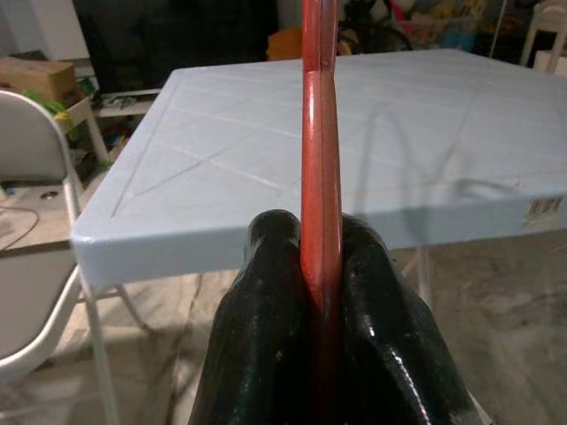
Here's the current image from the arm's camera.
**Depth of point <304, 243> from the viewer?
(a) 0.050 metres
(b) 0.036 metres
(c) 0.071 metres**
c

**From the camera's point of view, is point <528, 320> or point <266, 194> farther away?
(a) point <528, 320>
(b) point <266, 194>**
a

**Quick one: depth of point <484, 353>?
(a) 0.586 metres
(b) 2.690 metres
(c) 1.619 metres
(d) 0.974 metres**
d

